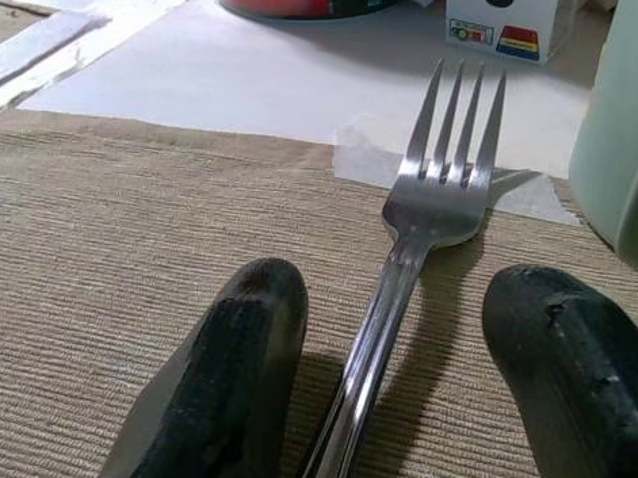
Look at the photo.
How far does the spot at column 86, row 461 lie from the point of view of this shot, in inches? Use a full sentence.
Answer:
The distance from the camera to the spot at column 86, row 461 is 3.7 inches.
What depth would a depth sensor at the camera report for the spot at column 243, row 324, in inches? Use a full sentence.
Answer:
Seen from the camera, the spot at column 243, row 324 lies at a depth of 3.1 inches.
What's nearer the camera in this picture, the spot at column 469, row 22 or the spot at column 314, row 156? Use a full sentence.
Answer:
Checking the spot at column 469, row 22 against the spot at column 314, row 156, the one with less depth is the spot at column 314, row 156.
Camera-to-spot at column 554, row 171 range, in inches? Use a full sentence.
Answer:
Relative to the camera, the spot at column 554, row 171 sits at a depth of 6.1 inches.
